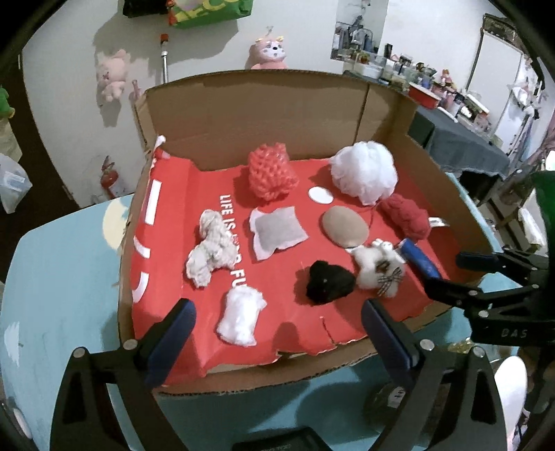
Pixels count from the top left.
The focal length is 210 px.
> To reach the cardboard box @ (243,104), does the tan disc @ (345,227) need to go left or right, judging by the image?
left
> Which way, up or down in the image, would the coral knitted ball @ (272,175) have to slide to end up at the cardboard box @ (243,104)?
up
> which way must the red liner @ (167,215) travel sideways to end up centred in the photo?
right
